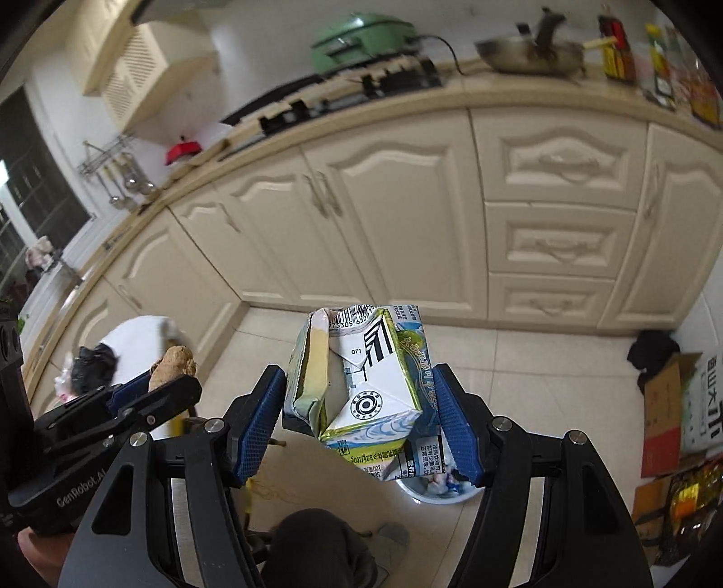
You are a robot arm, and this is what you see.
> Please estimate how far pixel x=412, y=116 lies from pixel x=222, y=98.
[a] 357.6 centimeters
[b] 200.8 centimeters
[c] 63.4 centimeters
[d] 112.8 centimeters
d
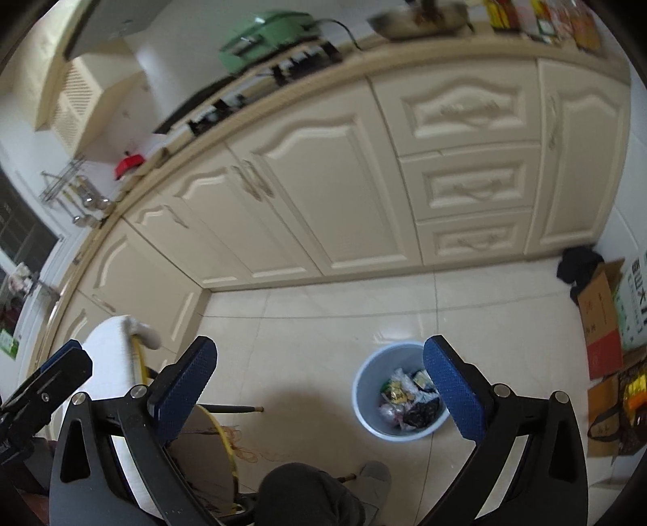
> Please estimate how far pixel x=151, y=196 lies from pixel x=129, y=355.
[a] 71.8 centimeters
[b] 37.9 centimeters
a
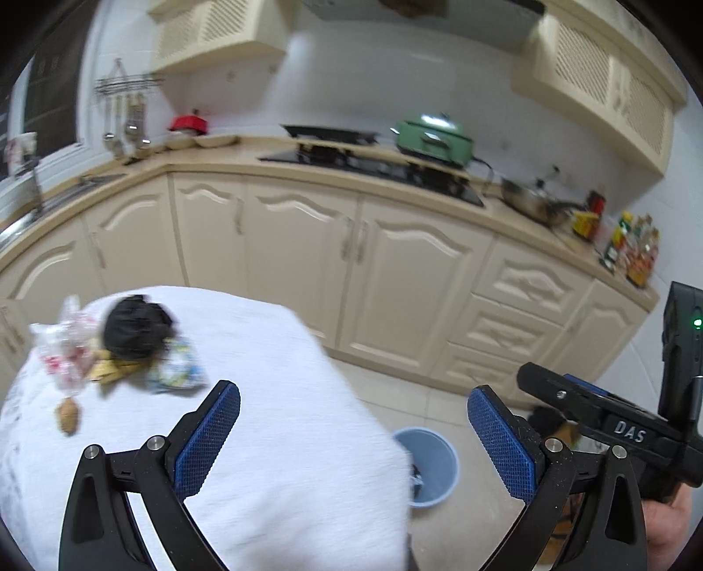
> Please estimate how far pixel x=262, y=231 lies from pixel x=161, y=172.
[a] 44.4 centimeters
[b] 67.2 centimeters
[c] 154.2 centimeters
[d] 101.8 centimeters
a
